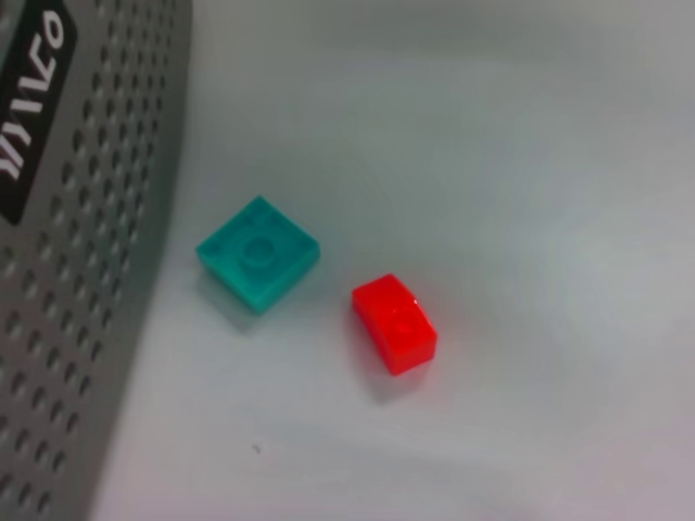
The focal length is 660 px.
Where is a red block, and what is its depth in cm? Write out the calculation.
Position in the image: (395, 322)
Edges: (371, 281), (419, 365)
Size in pixels = sqrt((419 - 371)^2 + (365 - 281)^2) = 97 px
Physical size ≈ 3.2 cm
Distance from the camera = focal length * physical size / size in pixels = 660 * 3.2 / 97 = 21.8 cm
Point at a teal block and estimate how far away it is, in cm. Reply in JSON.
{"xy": [260, 253], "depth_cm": 23.4}
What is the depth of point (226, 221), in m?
0.250
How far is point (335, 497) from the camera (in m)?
0.200
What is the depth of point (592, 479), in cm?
19.9
